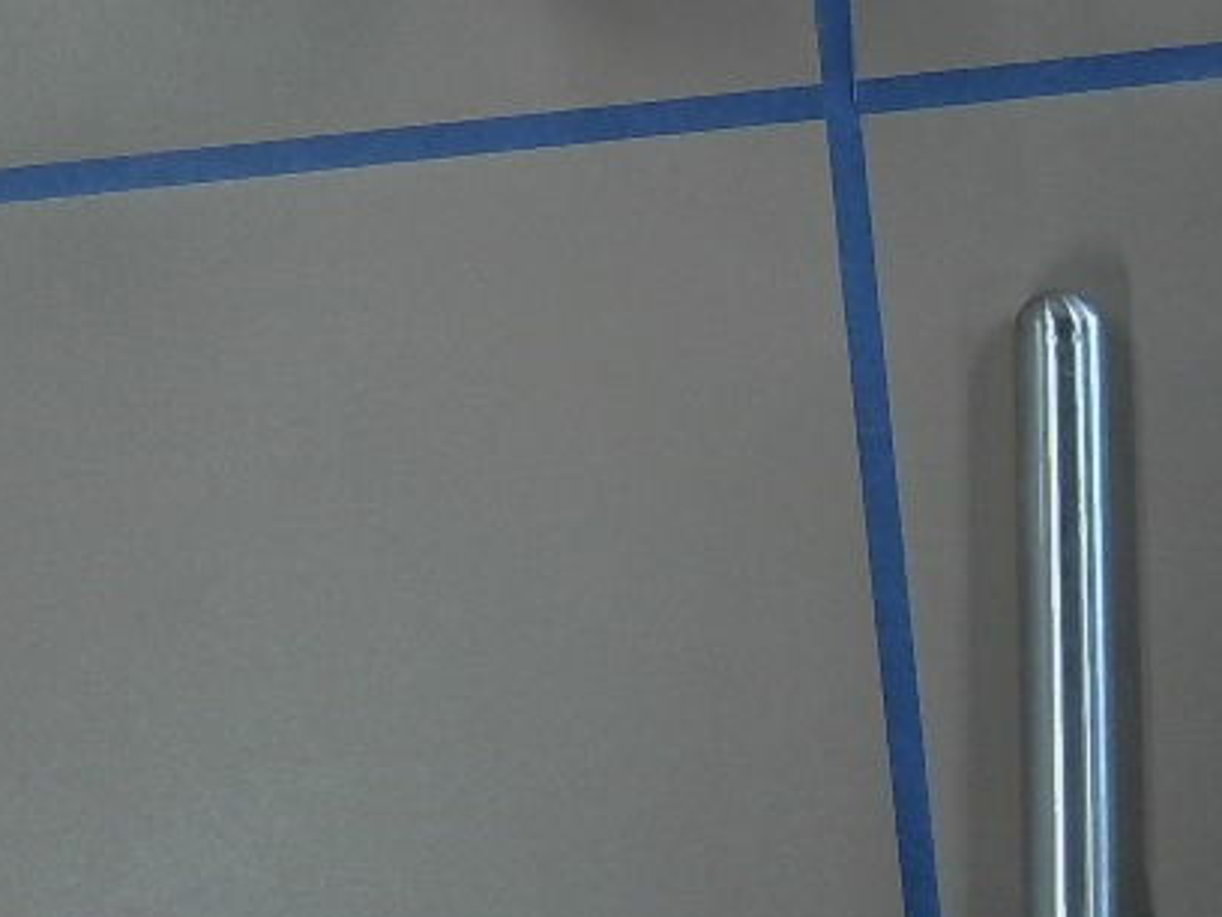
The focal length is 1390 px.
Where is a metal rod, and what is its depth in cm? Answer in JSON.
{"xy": [1058, 331], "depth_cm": 37.2}
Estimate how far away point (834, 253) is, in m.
0.391
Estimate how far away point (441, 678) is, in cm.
39.5
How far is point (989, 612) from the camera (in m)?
0.388
